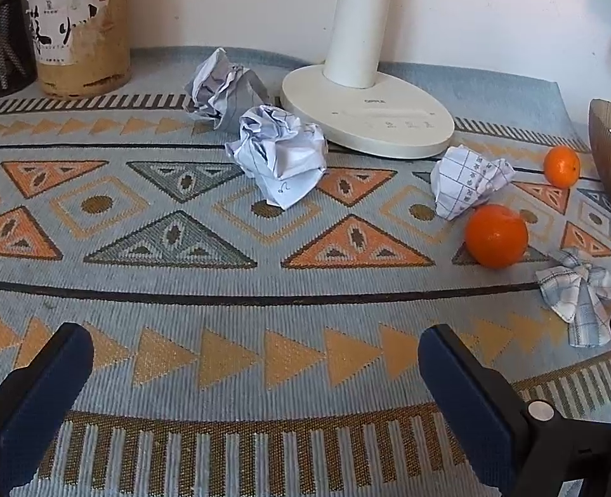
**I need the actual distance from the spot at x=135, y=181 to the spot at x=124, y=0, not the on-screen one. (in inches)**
7.2 inches.

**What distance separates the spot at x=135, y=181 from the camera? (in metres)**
0.221 metres.

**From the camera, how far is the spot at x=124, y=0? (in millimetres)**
260 millimetres.

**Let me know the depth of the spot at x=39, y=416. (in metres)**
0.066 metres.

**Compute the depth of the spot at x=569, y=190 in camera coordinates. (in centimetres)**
31.5 centimetres.

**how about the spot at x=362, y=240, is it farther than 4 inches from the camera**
Yep.

